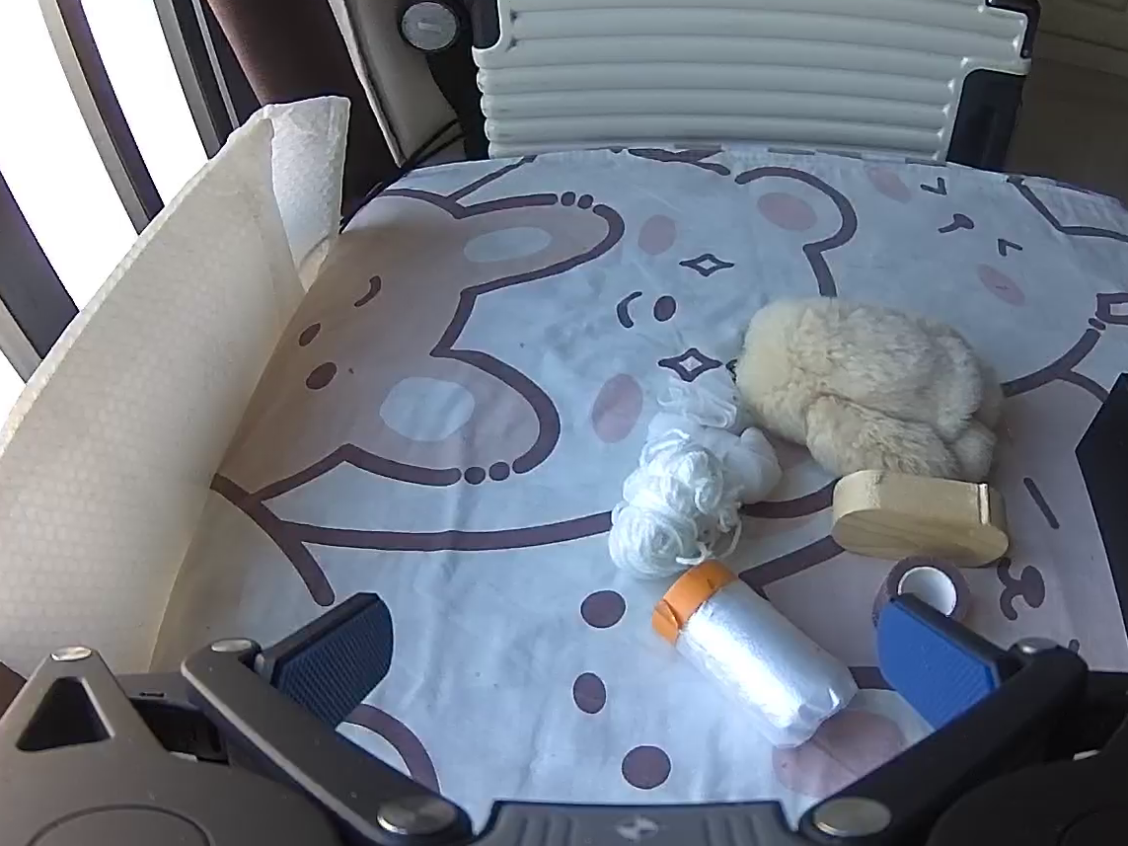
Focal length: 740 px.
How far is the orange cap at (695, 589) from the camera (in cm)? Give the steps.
Real size ≈ 4.0 cm
Edge pixels: (656, 630), (720, 565)
Size in the image = √((720 − 656)² + (630 − 565)²) = 91 px
Distance from the camera = focal length × real size / size in the image = 740 × 4.0 / 91 = 32.5 cm
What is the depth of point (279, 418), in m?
0.457
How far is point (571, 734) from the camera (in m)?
0.315
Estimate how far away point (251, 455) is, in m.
0.440
